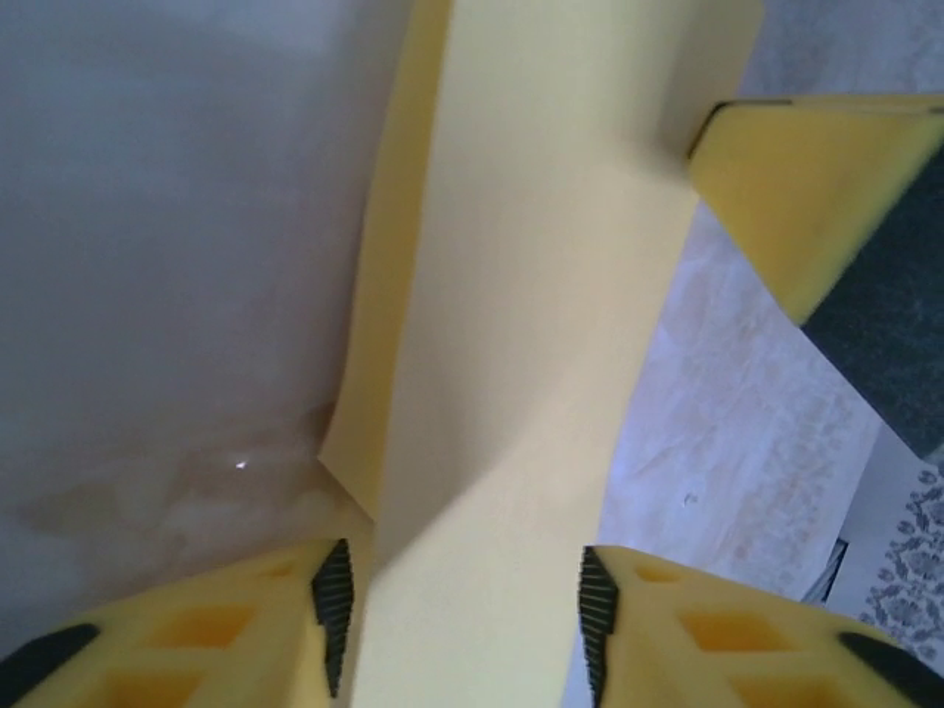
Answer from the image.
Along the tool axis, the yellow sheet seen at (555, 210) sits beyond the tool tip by 4.6 cm.
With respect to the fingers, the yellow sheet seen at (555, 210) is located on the right.
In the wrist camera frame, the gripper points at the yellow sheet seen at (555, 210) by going up.
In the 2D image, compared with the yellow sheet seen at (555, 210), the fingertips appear lower.
